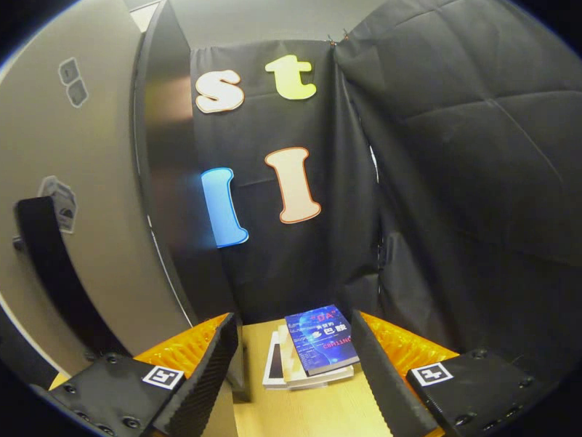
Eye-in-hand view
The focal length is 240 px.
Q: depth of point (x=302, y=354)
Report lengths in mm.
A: 490 mm
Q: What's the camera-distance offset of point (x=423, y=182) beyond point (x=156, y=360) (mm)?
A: 528 mm
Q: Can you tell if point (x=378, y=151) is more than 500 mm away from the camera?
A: yes
